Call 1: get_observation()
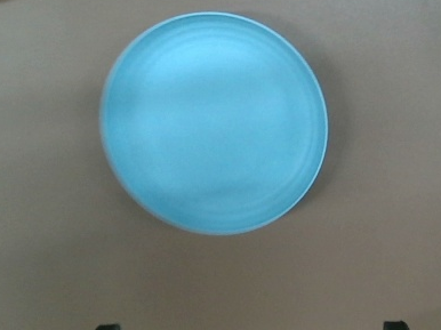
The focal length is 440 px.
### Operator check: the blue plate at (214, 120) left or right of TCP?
left

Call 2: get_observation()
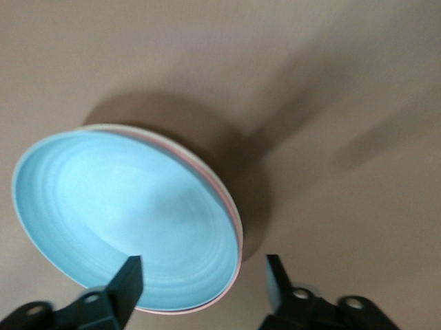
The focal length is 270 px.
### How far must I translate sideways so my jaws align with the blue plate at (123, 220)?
79 mm to the left

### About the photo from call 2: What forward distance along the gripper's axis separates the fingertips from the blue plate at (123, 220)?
82 mm

